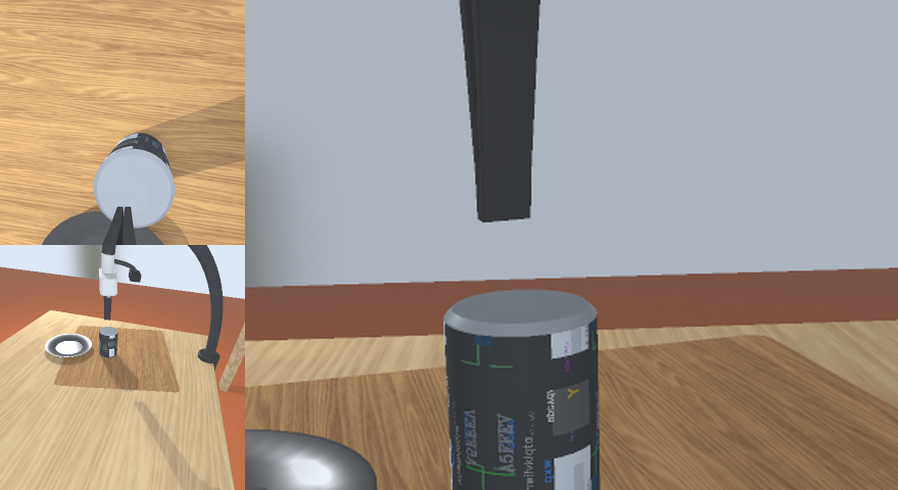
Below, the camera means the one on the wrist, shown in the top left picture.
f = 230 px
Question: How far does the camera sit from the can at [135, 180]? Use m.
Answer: 0.199 m

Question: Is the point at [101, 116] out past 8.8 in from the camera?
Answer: yep

